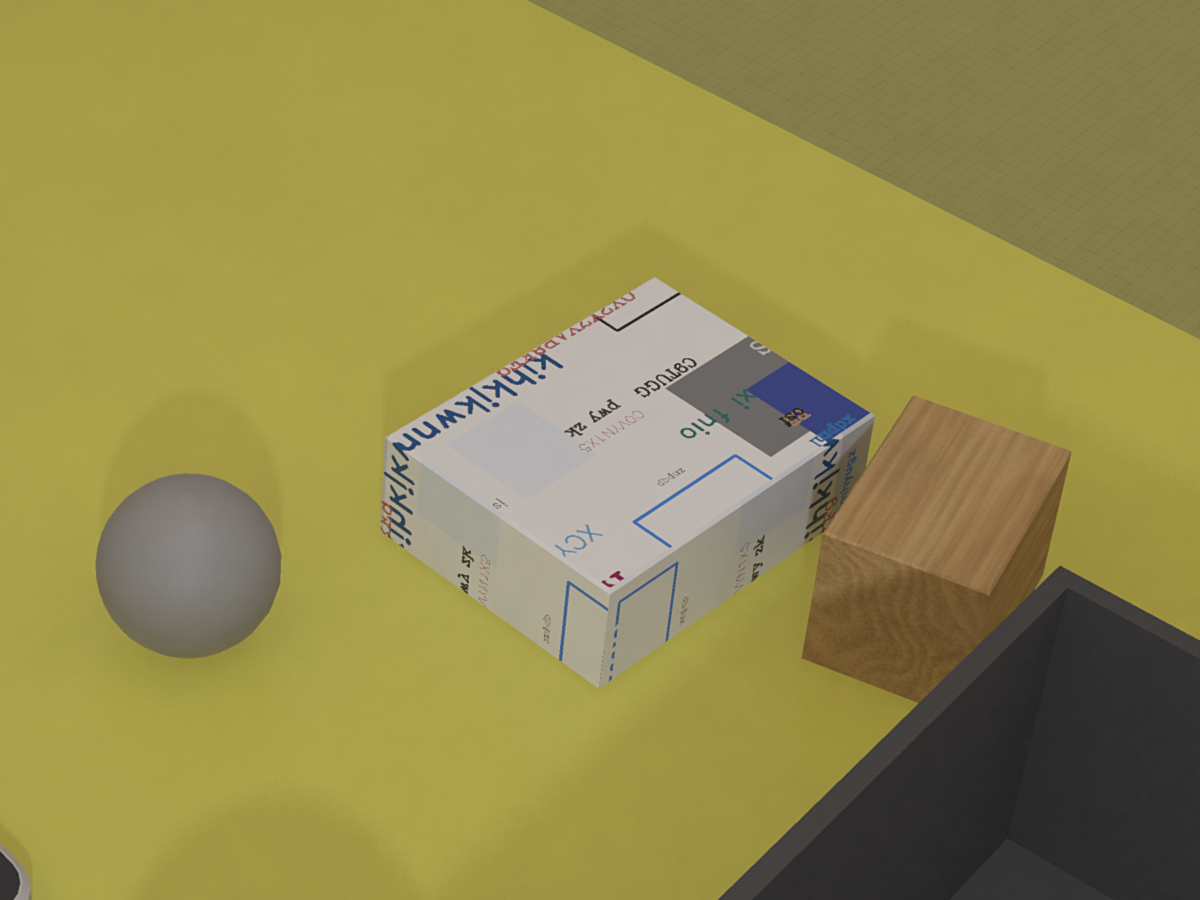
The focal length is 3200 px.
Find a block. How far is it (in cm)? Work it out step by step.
Pixel: (932, 548)
Edge pixels: (885, 690), (980, 419)
Size in the image = √((980 − 885)² + (690 − 419)²) = 287 px
Real size ≈ 6.6 cm
Depth = focal length × real size ÷ size in the image = 3200 × 6.6 ÷ 287 = 73.6 cm
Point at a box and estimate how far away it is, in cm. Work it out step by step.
Pixel: (623, 478)
Edge pixels: (458, 586), (784, 359)
Size in the image = √((784 − 458)² + (586 − 359)²) = 397 px
Real size ≈ 9.5 cm
Depth = focal length × real size ÷ size in the image = 3200 × 9.5 ÷ 397 = 76.6 cm
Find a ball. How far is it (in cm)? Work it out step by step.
Pixel: (188, 565)
Edge pixels: (96, 566), (280, 566)
Size in the image = 280 − 96 = 184 px
Real size ≈ 3.9 cm
Depth = focal length × real size ÷ size in the image = 3200 × 3.9 ÷ 184 = 67.8 cm
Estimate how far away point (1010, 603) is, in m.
0.71
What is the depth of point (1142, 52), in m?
2.24
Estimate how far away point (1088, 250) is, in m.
2.05
